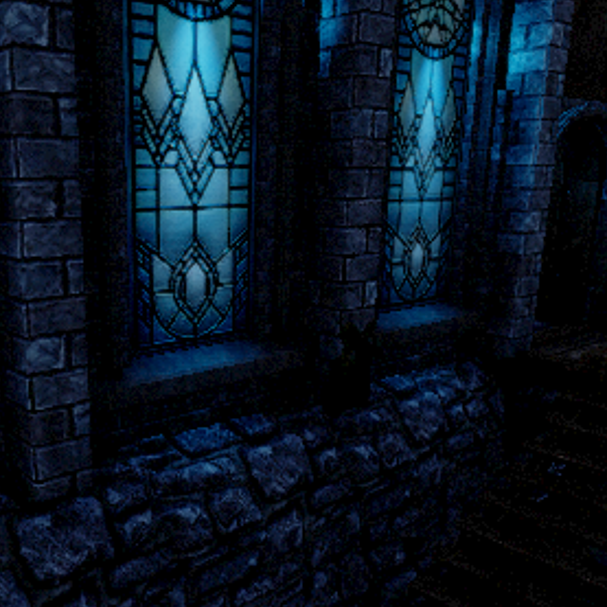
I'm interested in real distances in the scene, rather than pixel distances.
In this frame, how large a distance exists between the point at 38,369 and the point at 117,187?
1.48 m

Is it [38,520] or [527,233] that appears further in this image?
[527,233]

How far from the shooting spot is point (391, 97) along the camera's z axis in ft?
22.5

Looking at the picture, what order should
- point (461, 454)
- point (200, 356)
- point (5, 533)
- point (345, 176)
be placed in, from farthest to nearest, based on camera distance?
1. point (461, 454)
2. point (345, 176)
3. point (200, 356)
4. point (5, 533)

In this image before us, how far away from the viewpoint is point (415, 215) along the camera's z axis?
7.73 m

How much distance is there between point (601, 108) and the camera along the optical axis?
32.6 ft

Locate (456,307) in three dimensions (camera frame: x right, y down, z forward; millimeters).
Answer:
(1681, 91, 8356)

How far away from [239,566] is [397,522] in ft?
6.87

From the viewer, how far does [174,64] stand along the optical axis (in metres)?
5.29

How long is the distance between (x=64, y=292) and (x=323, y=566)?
3.63 m

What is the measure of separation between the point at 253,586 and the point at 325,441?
4.89 feet

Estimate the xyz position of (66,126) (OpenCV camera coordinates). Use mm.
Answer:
(-1449, -1069, 4193)

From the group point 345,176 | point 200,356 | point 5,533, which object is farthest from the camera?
point 345,176

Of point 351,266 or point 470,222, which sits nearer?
point 351,266

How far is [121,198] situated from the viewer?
501 centimetres

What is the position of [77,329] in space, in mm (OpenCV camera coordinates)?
(-1482, 179, 4417)

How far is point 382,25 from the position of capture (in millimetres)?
6138

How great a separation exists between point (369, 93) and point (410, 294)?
98.1 inches

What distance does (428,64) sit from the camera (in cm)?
749

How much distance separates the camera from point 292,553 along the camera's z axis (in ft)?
19.7

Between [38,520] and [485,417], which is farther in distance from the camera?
[485,417]

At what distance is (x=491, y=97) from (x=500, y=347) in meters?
2.81

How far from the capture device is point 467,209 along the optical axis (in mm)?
8276
